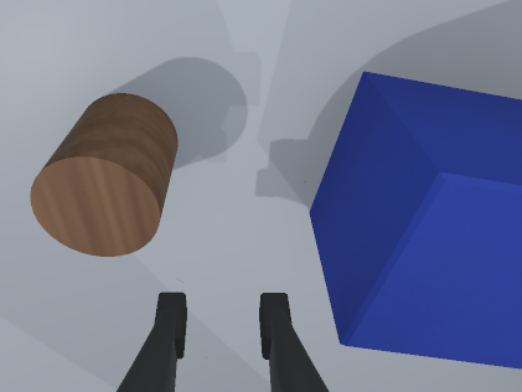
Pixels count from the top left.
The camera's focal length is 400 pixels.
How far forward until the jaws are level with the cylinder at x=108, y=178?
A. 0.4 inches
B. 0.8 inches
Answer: A. 0.4 inches
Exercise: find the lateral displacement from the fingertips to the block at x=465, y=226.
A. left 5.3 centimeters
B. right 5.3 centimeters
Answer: B. right 5.3 centimeters
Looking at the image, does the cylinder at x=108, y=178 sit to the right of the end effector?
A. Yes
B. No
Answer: B. No
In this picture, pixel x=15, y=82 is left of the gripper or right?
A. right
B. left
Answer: B. left
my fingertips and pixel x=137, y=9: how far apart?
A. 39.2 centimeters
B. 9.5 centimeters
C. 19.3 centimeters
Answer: B. 9.5 centimeters
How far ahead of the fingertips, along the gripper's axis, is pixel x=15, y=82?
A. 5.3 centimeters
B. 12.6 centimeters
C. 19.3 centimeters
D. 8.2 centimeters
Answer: A. 5.3 centimeters
